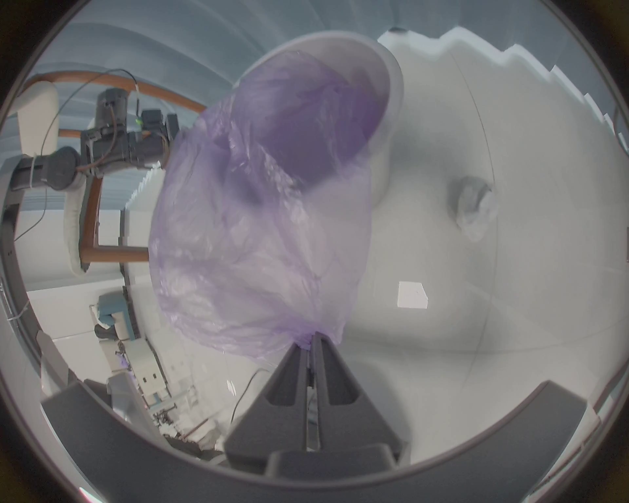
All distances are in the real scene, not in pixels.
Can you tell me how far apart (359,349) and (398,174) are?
0.383m

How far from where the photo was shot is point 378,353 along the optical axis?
1.092ft

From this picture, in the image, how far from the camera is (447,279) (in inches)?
10.26

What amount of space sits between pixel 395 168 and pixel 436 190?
0.087m

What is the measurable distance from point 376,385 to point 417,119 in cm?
57.5

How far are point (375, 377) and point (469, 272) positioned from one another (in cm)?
30.6

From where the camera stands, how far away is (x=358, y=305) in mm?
347

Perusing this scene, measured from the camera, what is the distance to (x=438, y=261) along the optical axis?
26.7 cm

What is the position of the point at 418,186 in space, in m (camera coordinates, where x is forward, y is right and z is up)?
(0.270, 0.192, 0.121)

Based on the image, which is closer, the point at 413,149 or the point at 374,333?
the point at 413,149

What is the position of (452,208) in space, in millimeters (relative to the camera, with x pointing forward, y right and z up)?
(245, 247, 79)

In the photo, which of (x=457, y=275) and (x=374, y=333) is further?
(x=374, y=333)

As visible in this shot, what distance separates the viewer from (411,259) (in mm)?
291

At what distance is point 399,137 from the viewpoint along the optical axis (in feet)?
0.884

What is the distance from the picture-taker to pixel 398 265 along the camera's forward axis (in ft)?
0.994

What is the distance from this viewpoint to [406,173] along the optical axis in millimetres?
277

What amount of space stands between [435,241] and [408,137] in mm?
205

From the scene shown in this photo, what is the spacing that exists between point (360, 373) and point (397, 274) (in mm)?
258

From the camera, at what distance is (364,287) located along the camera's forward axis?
33.8 centimetres

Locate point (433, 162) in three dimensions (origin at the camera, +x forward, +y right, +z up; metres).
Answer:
(0.248, 0.219, 0.165)

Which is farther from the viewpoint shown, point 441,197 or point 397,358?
point 397,358
